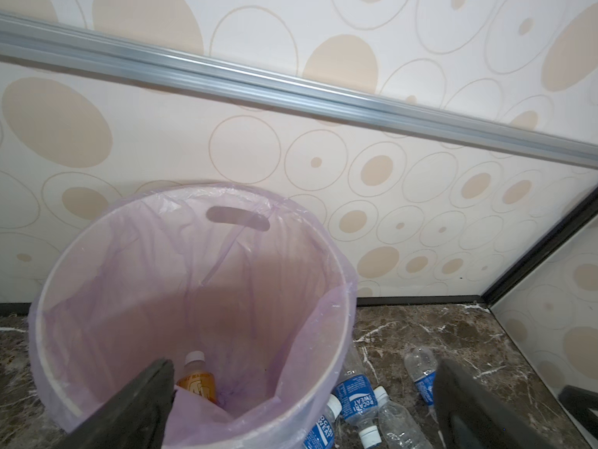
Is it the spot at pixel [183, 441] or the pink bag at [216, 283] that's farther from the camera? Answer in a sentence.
Of the spot at pixel [183, 441] and the pink bag at [216, 283], the more remote from the camera is the pink bag at [216, 283].
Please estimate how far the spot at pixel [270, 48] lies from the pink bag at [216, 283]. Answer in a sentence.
A straight line from the spot at pixel [270, 48] to the pink bag at [216, 283] would be 0.327 m long.
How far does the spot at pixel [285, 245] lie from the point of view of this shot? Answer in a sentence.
Seen from the camera, the spot at pixel [285, 245] lies at a depth of 0.367 m.
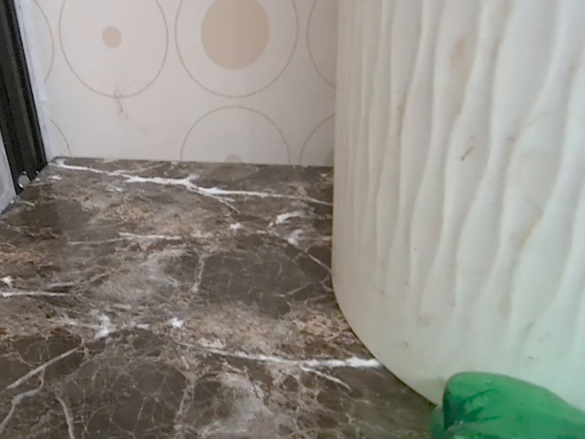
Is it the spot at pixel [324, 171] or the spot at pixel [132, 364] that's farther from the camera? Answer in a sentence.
Of the spot at pixel [324, 171] and the spot at pixel [132, 364], the more remote from the camera is the spot at pixel [324, 171].
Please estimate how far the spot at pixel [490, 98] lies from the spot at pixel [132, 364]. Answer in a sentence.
A straight line from the spot at pixel [490, 98] to the spot at pixel [132, 364] would be 0.198 m long.
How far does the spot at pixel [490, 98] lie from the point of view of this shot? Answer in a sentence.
Seen from the camera, the spot at pixel [490, 98] lies at a depth of 0.198 m.
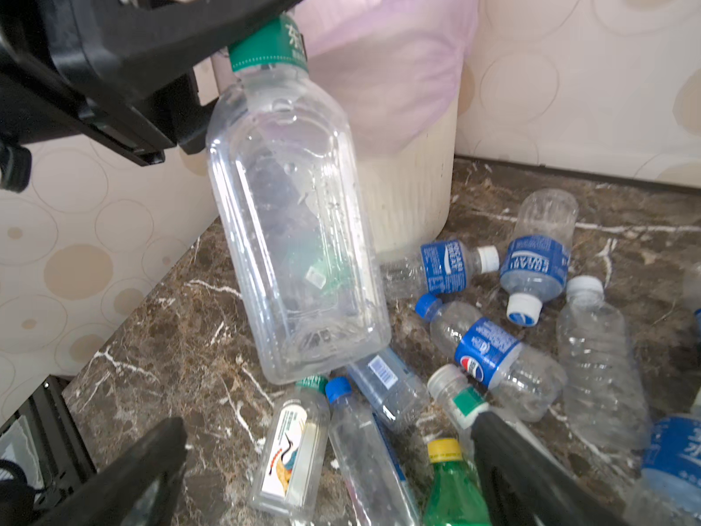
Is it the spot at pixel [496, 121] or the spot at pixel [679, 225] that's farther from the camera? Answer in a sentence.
Of the spot at pixel [496, 121] and the spot at pixel [679, 225], the more remote from the camera is the spot at pixel [496, 121].
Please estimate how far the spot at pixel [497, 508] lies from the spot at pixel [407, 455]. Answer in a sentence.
A straight line from the spot at pixel [497, 508] to the spot at pixel [407, 455] would be 0.279 m long.
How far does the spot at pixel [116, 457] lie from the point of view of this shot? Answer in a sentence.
Seen from the camera, the spot at pixel [116, 457] lies at a depth of 0.411 m.
